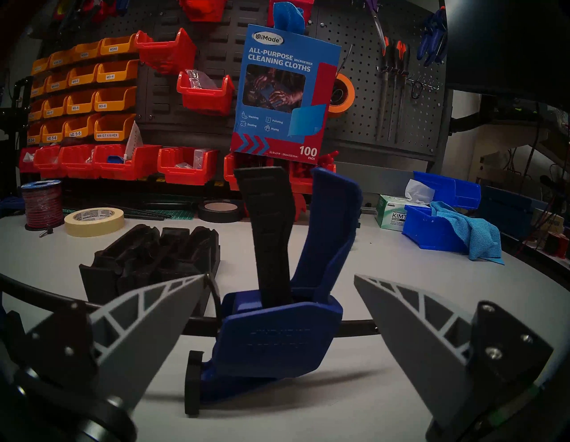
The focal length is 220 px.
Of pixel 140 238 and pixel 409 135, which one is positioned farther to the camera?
pixel 409 135

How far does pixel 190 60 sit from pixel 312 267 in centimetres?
62.6

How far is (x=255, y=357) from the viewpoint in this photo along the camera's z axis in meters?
0.115

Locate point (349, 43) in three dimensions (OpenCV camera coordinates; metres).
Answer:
(0.196, -0.504, 0.553)

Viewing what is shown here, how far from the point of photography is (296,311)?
0.112m

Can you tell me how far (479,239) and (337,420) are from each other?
0.474 m

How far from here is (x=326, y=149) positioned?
2.105 feet

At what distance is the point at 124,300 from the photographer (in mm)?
67

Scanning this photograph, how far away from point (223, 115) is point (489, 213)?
975mm

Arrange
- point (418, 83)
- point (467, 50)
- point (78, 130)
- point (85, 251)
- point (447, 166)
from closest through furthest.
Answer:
point (85, 251)
point (467, 50)
point (78, 130)
point (418, 83)
point (447, 166)

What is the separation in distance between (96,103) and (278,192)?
65.8 cm

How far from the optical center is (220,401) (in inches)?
5.20

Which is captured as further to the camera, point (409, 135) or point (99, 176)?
point (409, 135)

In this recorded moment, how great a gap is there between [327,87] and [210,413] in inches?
19.40

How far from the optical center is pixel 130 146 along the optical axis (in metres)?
0.452

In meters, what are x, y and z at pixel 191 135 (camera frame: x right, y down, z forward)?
(-0.255, -0.240, 0.597)

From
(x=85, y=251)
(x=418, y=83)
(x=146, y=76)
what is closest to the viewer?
(x=85, y=251)

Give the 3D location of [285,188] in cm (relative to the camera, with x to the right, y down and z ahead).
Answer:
(0.2, -1.4, 10.1)

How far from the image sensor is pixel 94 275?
168 millimetres

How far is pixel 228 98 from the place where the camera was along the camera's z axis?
1.523ft

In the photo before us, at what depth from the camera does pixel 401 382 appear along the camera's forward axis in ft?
0.509

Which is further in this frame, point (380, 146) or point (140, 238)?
point (380, 146)

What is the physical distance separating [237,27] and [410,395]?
2.585ft
